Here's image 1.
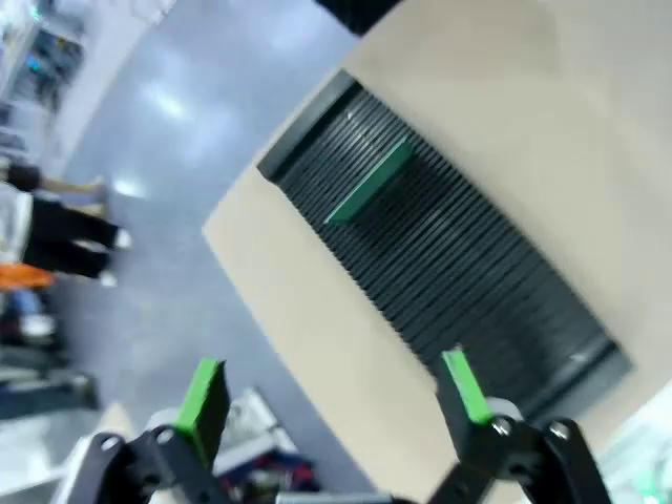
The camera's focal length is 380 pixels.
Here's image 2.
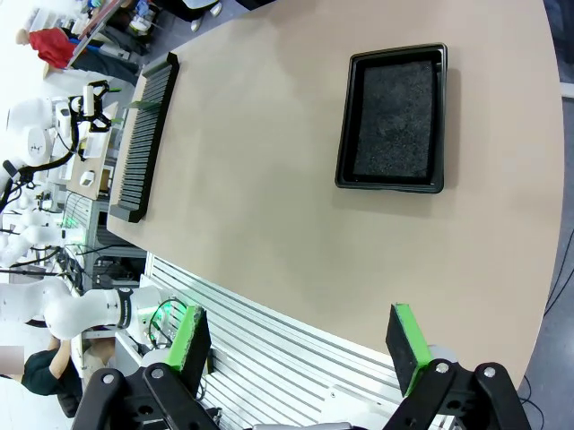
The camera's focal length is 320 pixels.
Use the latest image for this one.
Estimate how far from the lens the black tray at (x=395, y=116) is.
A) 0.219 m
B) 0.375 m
B
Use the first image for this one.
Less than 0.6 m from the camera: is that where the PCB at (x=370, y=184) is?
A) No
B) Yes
B
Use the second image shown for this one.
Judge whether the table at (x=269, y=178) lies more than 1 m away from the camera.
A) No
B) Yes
A
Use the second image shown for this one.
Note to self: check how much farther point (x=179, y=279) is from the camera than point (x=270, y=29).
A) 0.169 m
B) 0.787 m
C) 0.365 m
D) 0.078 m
C
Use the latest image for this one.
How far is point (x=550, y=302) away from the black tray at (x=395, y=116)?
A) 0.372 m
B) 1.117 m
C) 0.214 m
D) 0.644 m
B
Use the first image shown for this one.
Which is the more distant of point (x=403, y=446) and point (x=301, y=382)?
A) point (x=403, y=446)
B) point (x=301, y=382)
B
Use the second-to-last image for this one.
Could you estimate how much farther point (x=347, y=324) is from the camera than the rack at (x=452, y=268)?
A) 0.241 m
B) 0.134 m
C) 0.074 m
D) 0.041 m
C
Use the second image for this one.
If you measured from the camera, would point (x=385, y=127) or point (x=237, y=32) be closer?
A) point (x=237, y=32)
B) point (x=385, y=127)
B
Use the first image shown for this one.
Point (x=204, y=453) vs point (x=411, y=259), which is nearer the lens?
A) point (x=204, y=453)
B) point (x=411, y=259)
A
